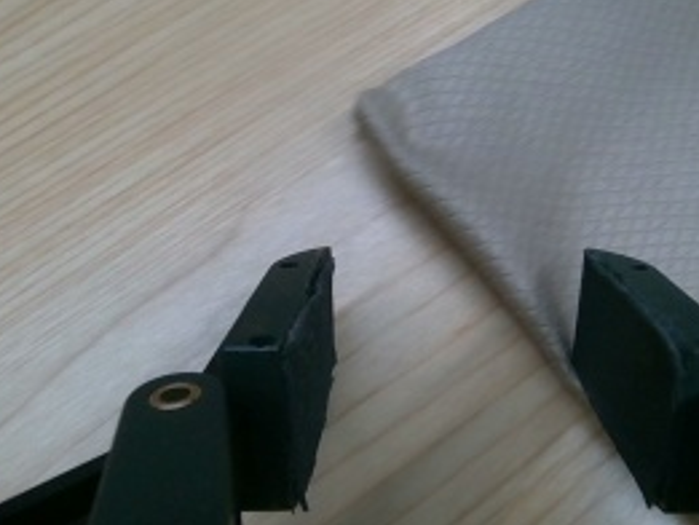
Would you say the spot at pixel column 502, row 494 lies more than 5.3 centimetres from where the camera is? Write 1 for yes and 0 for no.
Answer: 1
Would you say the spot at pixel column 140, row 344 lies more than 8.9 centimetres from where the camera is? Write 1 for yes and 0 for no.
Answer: 1
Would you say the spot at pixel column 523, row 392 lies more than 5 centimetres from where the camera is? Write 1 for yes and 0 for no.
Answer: 1
